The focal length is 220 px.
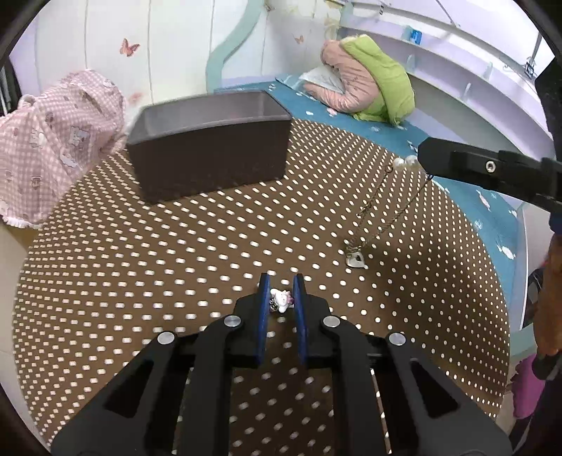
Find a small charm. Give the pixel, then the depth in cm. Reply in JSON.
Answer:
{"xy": [282, 300], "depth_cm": 12.4}

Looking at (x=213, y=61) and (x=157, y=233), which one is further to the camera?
(x=213, y=61)

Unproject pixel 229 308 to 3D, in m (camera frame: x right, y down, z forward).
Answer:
(-0.032, 0.052, 0.125)

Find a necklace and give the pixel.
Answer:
(354,259)

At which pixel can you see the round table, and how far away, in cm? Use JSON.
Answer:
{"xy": [140, 281], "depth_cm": 12.7}

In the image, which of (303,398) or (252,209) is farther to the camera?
(252,209)

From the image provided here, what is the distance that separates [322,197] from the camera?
20.0 cm

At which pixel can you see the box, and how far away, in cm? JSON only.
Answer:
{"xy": [211, 165], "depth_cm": 16.9}

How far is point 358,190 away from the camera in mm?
216

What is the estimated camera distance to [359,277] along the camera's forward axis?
14.9cm

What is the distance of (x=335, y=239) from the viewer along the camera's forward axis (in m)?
0.17

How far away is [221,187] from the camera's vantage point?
0.627 feet

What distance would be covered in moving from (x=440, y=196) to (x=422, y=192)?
34 millimetres

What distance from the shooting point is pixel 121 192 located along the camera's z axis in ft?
0.59

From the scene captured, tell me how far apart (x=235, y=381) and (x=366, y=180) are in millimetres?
227

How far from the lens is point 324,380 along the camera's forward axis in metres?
0.10

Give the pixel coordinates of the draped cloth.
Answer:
(52,140)

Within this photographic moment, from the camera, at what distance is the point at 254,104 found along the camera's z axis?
0.730 ft

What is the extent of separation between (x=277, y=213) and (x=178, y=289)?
0.327 feet

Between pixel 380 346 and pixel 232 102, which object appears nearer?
pixel 380 346

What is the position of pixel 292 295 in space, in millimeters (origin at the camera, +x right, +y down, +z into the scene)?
(7, 43, 130)

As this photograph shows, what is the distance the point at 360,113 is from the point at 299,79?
498 mm
